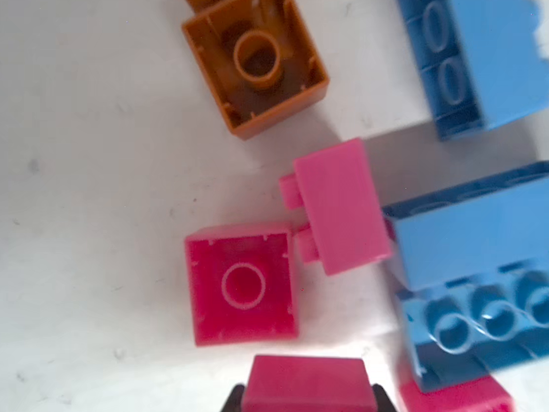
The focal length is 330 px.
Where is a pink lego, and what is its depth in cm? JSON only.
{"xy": [342, 237], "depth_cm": 9.0}
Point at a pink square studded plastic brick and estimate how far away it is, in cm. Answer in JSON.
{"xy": [240, 264], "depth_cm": 10.1}
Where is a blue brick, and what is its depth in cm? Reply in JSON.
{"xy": [470, 16], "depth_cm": 8.5}
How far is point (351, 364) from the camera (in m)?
0.09
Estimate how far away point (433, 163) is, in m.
0.12
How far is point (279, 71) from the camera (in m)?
0.10
